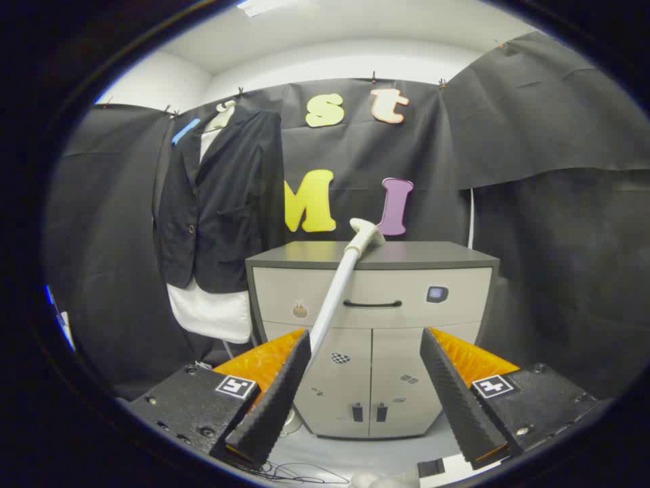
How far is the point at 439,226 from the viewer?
941mm

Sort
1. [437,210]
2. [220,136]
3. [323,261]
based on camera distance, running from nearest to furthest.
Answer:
[323,261], [220,136], [437,210]

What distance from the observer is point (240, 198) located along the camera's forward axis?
601 mm

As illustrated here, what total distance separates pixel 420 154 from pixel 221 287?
106.7cm

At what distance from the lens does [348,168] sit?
1004mm

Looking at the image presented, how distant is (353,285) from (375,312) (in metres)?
0.085

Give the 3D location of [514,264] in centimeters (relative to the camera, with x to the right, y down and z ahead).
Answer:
(72.0, 9.2, 59.9)

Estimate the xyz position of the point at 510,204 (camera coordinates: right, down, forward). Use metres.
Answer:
(0.696, -0.184, 0.599)

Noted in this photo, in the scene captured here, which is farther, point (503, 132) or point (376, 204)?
point (376, 204)

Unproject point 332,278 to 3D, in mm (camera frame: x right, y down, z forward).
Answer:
(13, 81, 438)

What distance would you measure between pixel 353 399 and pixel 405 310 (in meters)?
0.407

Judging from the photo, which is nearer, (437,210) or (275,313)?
(275,313)

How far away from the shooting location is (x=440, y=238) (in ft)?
3.103

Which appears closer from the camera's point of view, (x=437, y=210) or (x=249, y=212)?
(x=249, y=212)

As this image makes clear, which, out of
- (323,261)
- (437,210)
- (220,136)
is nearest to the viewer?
(323,261)

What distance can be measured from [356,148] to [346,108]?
1.028 feet

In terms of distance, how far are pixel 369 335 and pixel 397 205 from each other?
2.465 ft

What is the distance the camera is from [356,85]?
93.6 cm

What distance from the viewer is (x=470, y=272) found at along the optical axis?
0.372 m

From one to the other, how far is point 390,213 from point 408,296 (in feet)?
2.215

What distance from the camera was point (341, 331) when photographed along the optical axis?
18.23 inches

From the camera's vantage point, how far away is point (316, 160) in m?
1.040

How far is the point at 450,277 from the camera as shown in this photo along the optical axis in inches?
15.20
